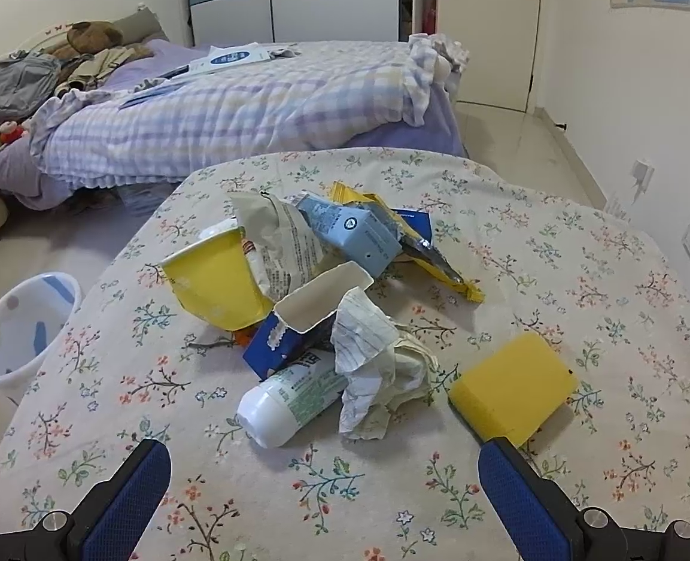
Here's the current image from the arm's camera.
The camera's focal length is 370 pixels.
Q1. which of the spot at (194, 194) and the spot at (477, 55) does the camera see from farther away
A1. The spot at (477, 55)

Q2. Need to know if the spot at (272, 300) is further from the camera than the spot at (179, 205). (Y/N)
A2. N

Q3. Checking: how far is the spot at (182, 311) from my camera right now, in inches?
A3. 12.3 in

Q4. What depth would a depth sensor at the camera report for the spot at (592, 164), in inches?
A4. 53.1 in

